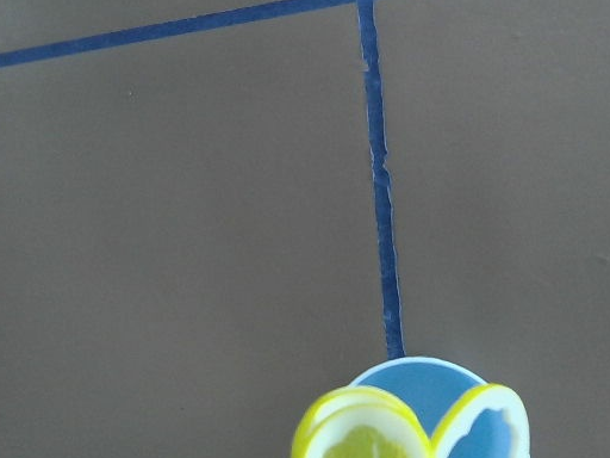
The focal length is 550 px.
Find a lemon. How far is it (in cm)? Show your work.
Position in the image: (367, 455)
Endpoints: (296, 445), (429, 445)
Apparent size = 429 - 296 = 133 px
True size ≈ 3.2 cm
Depth = focal length * true size / apparent size = 550 * 3.2 / 133 = 13.2 cm
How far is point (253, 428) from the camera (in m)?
0.306
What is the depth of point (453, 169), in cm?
29.7
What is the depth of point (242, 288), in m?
0.316
